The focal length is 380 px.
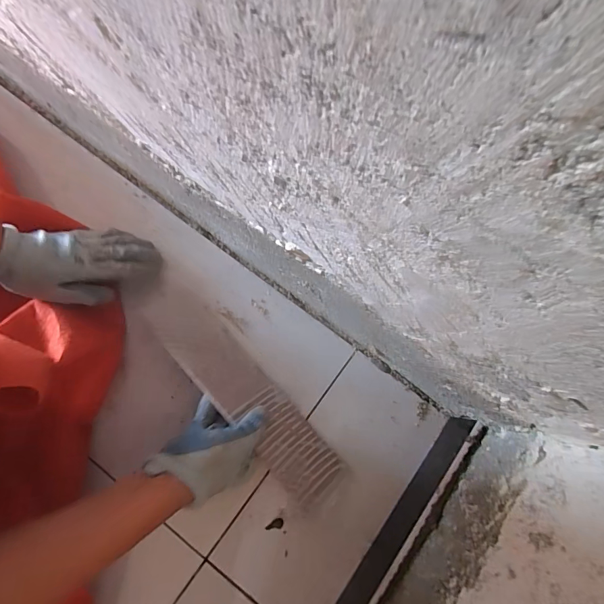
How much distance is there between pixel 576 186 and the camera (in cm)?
12.7

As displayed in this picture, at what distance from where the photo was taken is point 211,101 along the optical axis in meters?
0.236

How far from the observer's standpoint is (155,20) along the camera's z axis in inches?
7.98

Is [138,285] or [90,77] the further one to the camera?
[138,285]

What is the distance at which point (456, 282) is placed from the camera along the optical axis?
230 mm

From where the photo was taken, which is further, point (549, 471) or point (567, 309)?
point (549, 471)

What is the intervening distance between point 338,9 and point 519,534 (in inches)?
14.58

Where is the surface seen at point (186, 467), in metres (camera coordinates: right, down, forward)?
(-0.110, 0.158, 0.363)

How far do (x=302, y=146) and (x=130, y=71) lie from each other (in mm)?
165

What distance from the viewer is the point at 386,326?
0.382 metres

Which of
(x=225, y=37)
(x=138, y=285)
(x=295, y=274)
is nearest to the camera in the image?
(x=225, y=37)

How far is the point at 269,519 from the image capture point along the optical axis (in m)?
0.481

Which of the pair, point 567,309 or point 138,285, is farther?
point 138,285

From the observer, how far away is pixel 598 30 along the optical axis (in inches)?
3.50

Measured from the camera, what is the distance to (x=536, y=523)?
0.295 m

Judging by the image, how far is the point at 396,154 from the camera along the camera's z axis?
167mm

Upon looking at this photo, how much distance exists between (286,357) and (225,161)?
0.298m

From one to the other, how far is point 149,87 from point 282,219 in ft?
0.455

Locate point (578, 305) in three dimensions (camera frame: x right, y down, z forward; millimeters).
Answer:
(128, 1, 176)

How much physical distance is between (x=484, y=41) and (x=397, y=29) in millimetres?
28

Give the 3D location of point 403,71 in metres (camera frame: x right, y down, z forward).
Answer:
(0.035, -0.079, 0.131)

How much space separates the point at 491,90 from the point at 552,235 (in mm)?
65

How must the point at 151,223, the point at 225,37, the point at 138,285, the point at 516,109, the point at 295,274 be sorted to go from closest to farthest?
the point at 516,109 < the point at 225,37 < the point at 295,274 < the point at 138,285 < the point at 151,223
